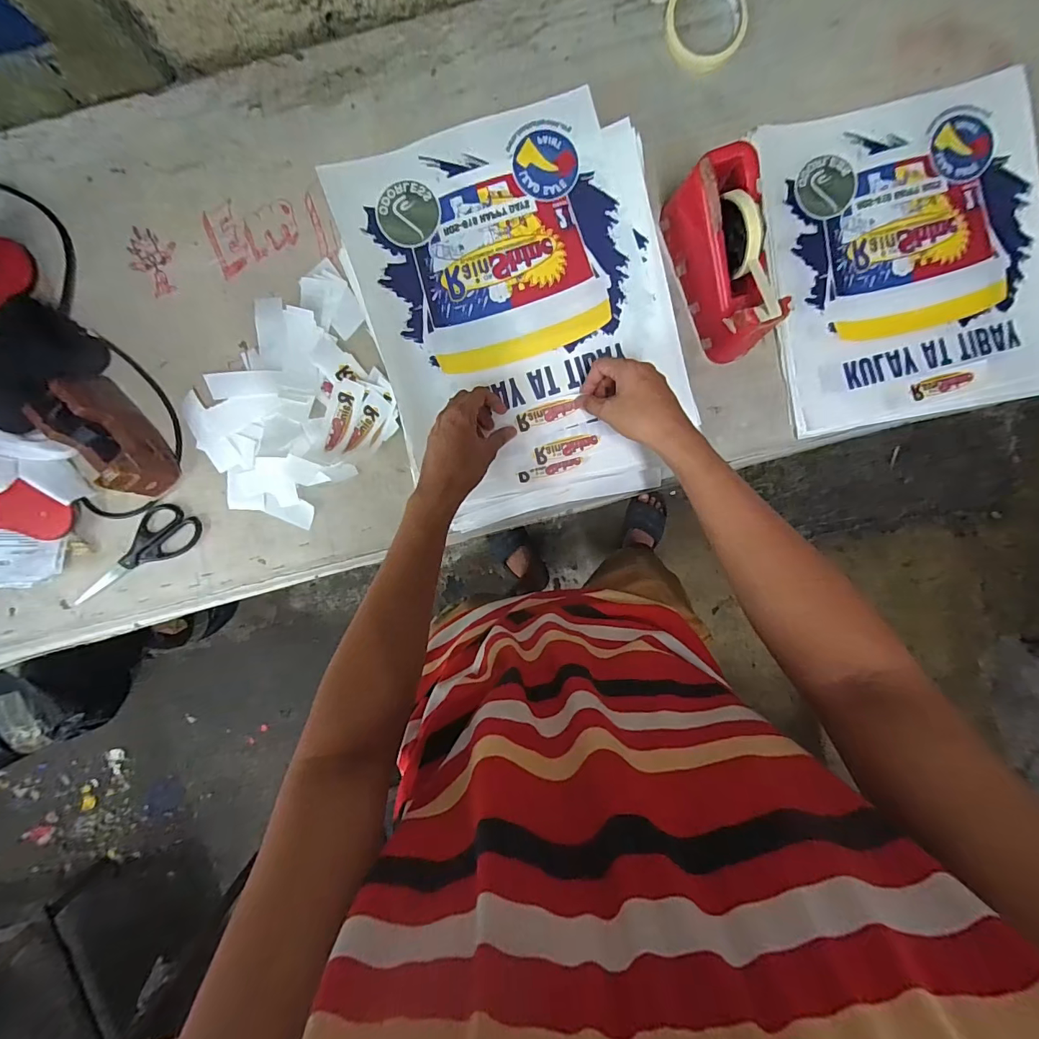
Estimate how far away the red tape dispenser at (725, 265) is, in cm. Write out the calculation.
Edges: (701, 157), (745, 355)
Actual span across the view ≈ 23.3 cm
Span in the image = √((745 − 701)² + (355 − 157)²) = 203 px
Focal length ≈ 460 px
Depth = focal length × actual span / span in the image = 460 × 23.3 / 203 = 52.8 cm
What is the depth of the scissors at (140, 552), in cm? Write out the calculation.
Edges: (75, 607), (177, 505)
Actual span across the view ≈ 18.9 cm
Span in the image = √((177 − 75)² + (607 − 505)²) = 144 px
Depth = focal length × actual span / span in the image = 460 × 18.9 / 144 = 60.4 cm
